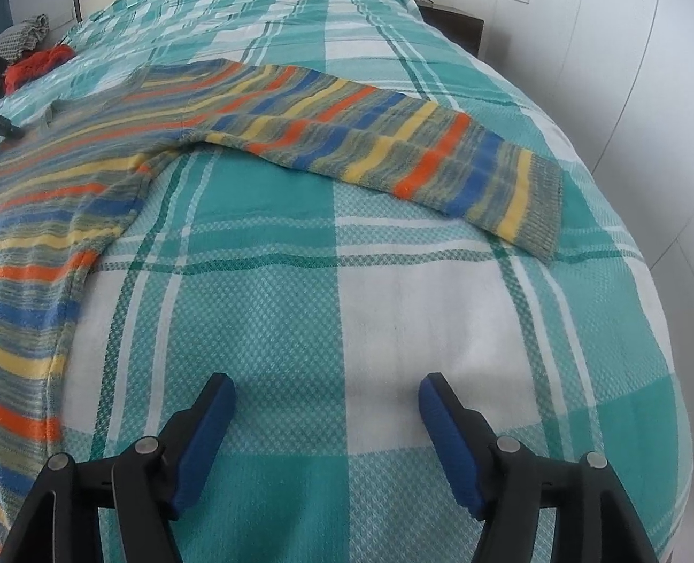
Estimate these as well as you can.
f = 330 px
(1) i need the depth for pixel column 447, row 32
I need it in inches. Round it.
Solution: Around 44 inches.
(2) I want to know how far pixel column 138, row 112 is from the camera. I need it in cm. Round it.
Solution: Around 24 centimetres.
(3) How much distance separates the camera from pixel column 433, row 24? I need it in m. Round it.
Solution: Around 1.08 metres.
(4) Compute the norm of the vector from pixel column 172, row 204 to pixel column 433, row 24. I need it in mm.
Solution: Around 1513 millimetres.
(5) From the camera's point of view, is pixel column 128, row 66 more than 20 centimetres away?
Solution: Yes.
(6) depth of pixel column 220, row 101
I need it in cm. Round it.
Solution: Around 24 centimetres.
